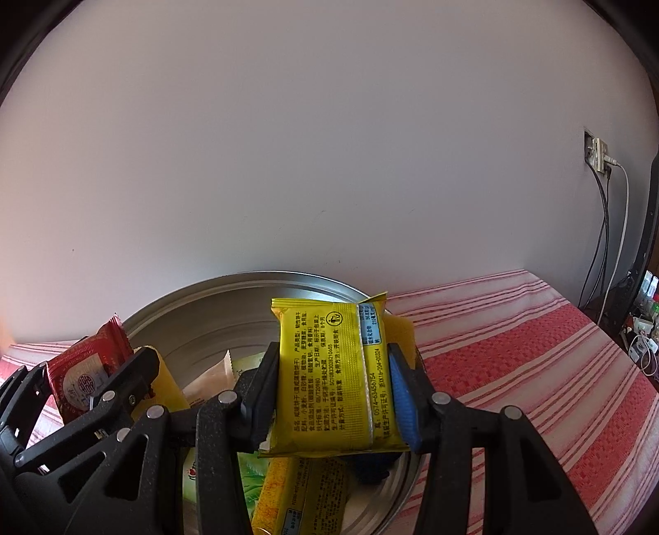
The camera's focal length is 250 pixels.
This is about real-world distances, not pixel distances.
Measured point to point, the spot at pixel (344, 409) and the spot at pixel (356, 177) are 33.6 cm apart.
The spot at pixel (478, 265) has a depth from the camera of 45.8 cm.
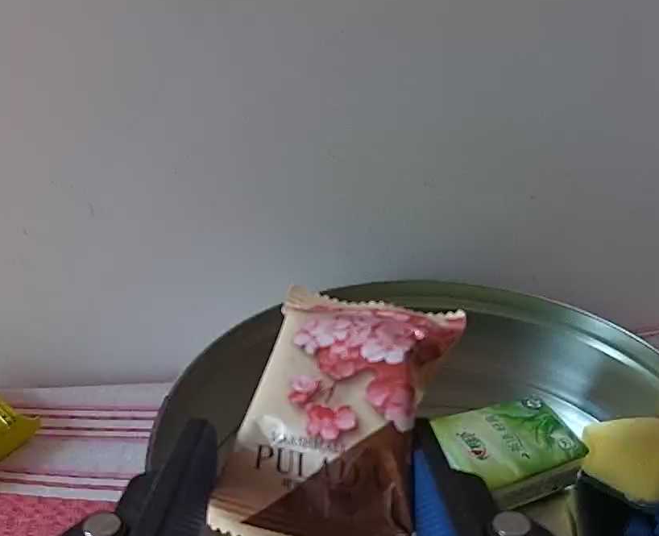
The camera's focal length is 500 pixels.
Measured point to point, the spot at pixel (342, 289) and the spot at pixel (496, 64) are 16.8 cm apart.
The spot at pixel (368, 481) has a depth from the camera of 10.4 cm.
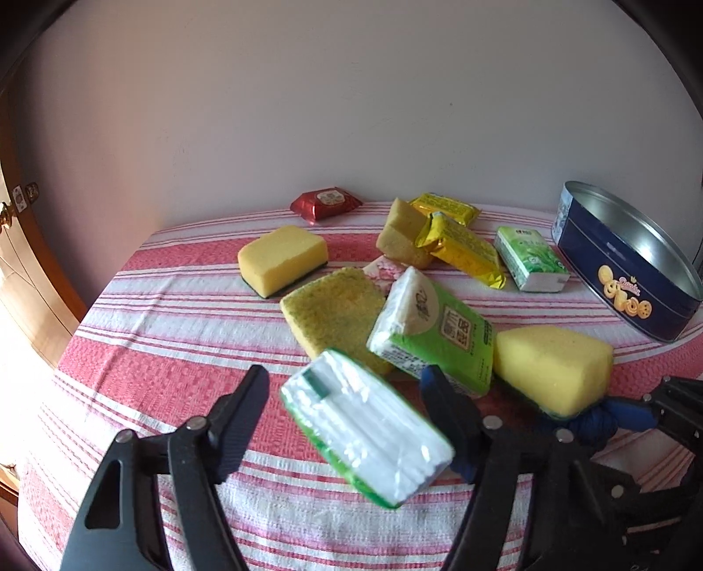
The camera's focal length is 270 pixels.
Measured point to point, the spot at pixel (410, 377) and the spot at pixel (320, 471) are 7.7 cm apart.
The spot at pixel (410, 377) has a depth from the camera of 15.5 cm.
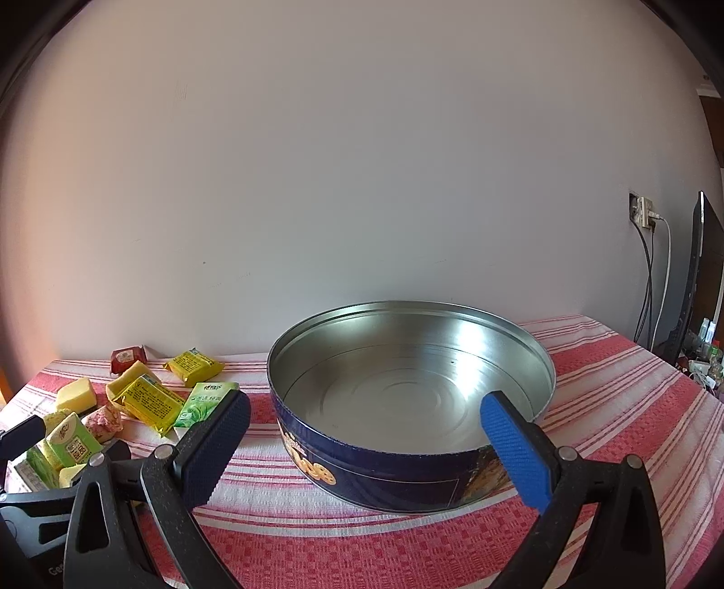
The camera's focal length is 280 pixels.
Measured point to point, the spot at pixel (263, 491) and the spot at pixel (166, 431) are 12.2 cm apart.
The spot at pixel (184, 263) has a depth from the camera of 33.4 cm.
